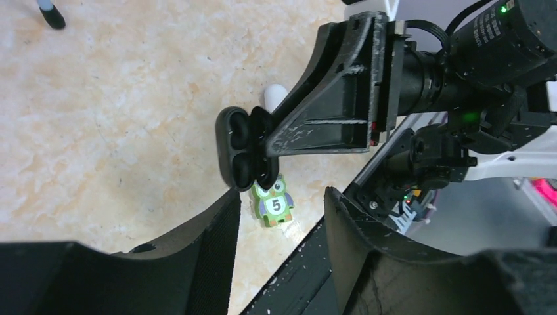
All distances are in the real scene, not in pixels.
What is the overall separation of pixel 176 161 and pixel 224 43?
20.8cm

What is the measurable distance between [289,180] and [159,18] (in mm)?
317

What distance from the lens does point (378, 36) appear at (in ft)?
0.652

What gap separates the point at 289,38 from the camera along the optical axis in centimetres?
51.0

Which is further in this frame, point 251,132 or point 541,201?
point 541,201

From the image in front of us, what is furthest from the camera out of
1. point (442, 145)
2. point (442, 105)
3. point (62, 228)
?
point (442, 145)

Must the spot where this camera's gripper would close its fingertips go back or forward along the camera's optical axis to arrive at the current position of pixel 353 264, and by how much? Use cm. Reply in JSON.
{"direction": "back", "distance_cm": 6.5}

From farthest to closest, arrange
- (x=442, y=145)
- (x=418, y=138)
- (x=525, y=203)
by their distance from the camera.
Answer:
(x=525, y=203), (x=418, y=138), (x=442, y=145)

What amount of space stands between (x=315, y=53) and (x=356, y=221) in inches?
7.32

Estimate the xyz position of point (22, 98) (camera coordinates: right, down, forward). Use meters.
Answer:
(-0.313, -0.071, 0.337)

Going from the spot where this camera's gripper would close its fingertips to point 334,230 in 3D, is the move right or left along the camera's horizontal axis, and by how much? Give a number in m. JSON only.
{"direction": "right", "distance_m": 0.021}

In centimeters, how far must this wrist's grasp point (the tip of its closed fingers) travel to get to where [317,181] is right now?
31.9

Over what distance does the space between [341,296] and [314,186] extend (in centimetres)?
35.8

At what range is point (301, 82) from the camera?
241 millimetres

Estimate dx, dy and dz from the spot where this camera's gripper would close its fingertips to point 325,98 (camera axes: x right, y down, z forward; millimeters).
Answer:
(32, -63, 63)

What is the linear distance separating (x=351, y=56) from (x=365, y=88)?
1.04 inches

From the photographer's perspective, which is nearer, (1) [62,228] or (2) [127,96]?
(1) [62,228]

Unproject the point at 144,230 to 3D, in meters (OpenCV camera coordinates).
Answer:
(-0.173, 0.091, 0.354)

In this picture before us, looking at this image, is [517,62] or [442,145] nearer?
[517,62]

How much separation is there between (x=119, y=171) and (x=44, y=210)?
3.38 inches

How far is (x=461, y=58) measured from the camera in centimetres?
22.2

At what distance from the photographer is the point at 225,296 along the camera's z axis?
0.104 metres

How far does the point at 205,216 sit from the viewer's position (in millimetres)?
101

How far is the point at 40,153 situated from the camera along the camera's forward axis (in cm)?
33.1

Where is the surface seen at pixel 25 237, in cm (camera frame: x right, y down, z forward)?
(-28.3, 8.8, 30.9)

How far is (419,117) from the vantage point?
58.5 centimetres

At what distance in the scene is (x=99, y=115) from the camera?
0.364 m
